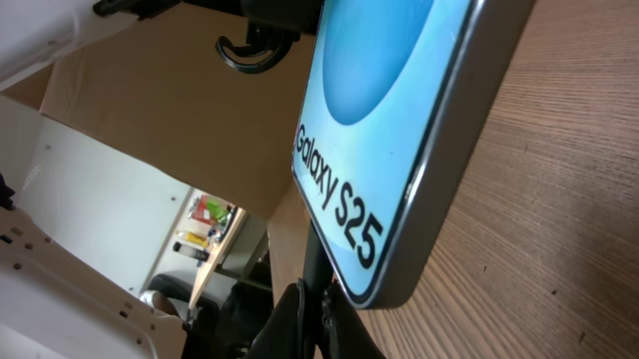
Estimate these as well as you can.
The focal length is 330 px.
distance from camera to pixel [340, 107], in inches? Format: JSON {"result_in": 2.8}
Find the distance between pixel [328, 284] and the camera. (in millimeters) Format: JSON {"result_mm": 89}
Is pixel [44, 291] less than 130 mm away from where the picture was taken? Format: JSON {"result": false}
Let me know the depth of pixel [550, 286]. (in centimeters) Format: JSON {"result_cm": 19.3}
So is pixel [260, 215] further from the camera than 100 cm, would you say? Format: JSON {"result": false}
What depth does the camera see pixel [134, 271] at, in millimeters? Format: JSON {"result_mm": 2153}
